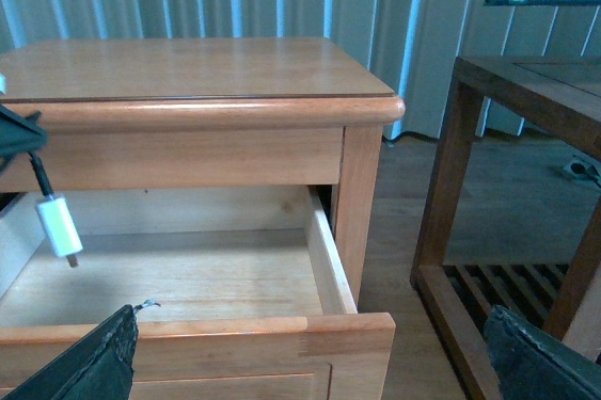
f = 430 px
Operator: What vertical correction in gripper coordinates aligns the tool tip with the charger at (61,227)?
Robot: Down: 84 mm.
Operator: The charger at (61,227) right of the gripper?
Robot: No.
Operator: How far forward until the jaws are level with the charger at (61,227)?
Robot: 180 mm.
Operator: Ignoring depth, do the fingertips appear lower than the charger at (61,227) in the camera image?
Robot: Yes.
